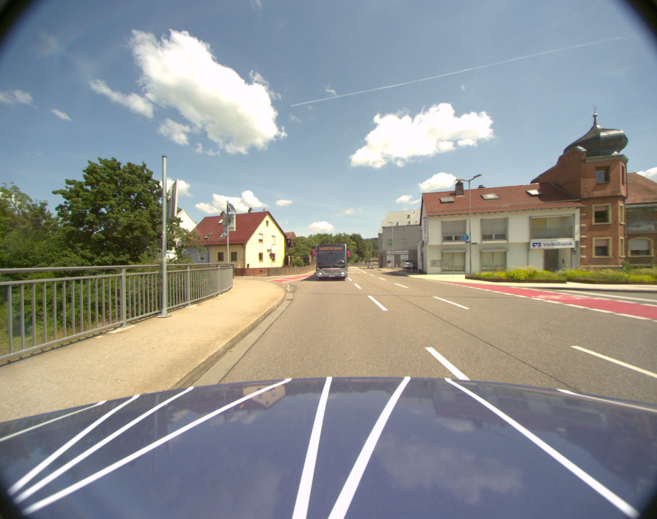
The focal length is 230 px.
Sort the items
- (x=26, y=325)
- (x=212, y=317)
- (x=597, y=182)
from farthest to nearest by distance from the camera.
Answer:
(x=597, y=182), (x=212, y=317), (x=26, y=325)

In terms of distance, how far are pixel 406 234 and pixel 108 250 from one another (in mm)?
42928

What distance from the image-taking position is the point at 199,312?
6.94 meters

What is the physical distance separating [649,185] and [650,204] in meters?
4.17

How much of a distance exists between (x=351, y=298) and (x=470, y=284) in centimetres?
968

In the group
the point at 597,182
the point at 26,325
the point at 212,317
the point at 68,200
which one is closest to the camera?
the point at 26,325

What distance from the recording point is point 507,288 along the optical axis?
1303 centimetres

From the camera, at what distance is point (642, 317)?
6165 mm

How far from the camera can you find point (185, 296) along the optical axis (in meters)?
6.97

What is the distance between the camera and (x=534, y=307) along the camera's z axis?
25.2ft

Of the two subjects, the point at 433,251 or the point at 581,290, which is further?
the point at 433,251

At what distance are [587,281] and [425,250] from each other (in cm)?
1403

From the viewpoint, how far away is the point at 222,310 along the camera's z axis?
7.19 meters

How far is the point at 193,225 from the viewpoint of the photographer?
39.8m

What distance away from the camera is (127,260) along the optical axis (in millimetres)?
19816

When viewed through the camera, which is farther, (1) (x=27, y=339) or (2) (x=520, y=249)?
(2) (x=520, y=249)

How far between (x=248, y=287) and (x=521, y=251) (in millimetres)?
24063

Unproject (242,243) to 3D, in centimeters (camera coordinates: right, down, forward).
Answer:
(-1121, -238, 2957)

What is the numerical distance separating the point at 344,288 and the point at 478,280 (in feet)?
33.1

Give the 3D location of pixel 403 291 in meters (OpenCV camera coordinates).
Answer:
(4.02, 1.57, 12.52)

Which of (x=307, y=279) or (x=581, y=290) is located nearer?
(x=581, y=290)

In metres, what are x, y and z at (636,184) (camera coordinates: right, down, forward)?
(30.77, -7.73, 23.14)

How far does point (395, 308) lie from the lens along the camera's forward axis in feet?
25.8
